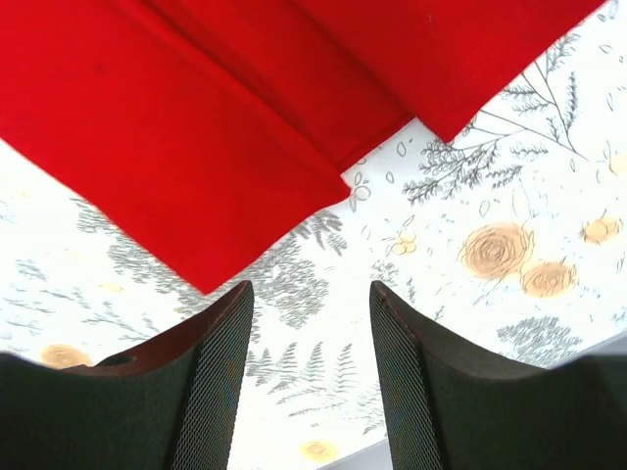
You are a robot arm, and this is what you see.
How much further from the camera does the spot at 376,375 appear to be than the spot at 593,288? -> Approximately 5.1 centimetres.
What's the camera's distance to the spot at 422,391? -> Approximately 7.5 centimetres.
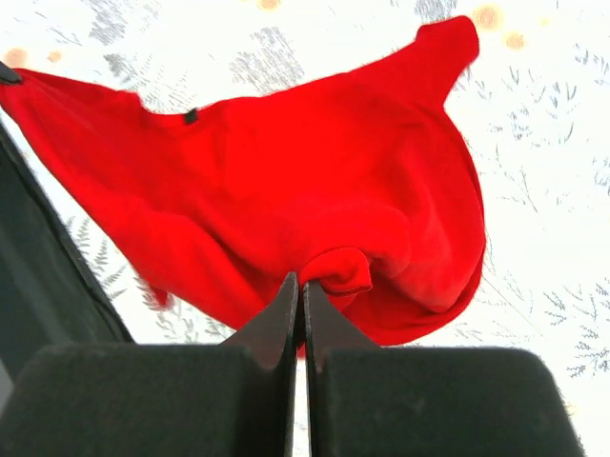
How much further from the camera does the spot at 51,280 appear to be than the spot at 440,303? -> Approximately 9.8 centimetres.
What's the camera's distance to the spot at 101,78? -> Approximately 45.3 centimetres.
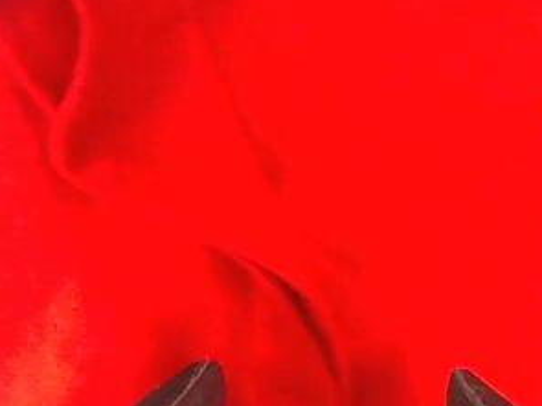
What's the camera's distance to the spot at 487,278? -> Approximately 16.1 centimetres.
